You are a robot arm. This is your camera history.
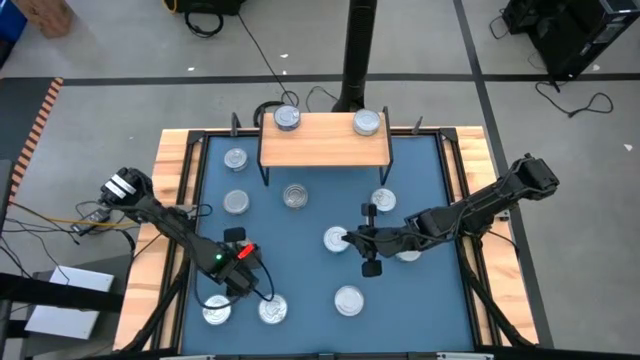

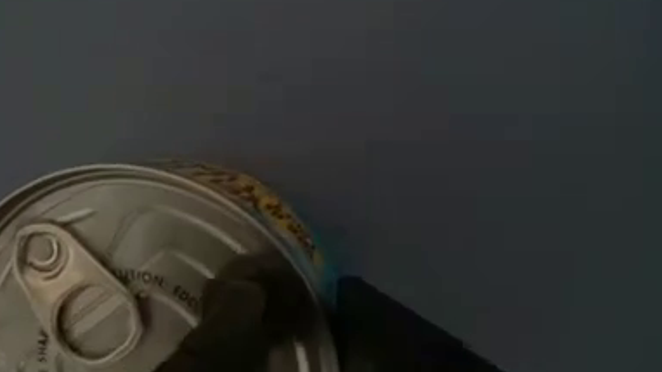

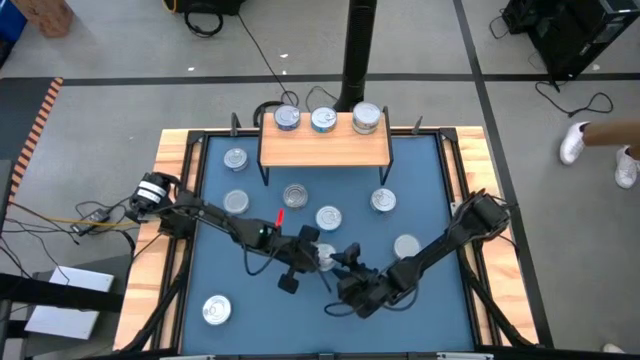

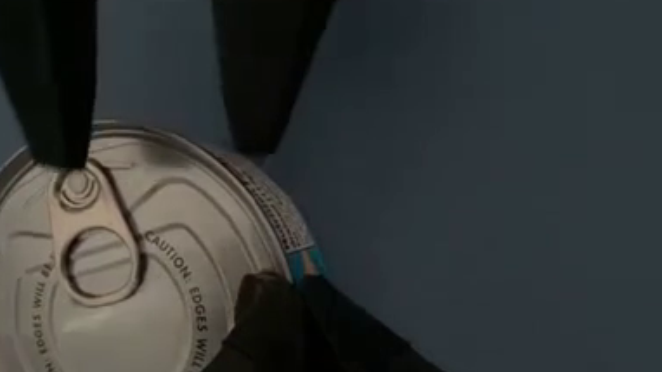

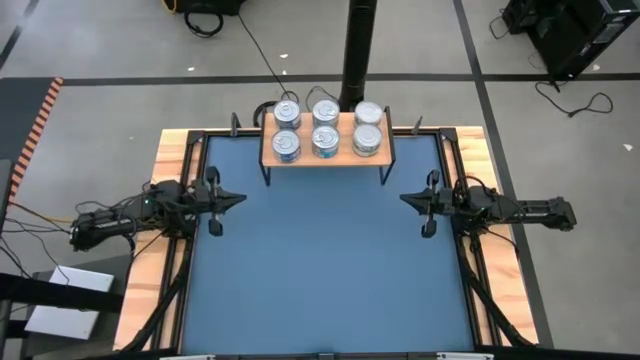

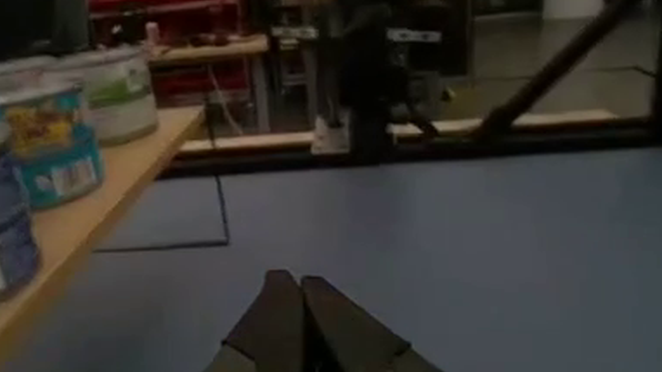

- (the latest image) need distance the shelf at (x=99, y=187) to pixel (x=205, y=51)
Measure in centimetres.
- 276.0 centimetres
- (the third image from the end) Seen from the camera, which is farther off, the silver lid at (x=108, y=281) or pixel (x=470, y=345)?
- pixel (x=470, y=345)
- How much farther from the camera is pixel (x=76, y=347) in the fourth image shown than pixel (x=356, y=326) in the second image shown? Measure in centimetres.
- 2.7 centimetres
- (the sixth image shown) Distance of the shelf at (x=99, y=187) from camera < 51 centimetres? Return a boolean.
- true
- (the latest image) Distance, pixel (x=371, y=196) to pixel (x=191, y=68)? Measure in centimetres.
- 303.2 centimetres
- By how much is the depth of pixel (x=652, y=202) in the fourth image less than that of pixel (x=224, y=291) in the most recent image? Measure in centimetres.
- 31.5 centimetres
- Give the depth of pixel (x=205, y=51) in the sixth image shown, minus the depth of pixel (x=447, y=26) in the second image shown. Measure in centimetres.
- 282.9 centimetres
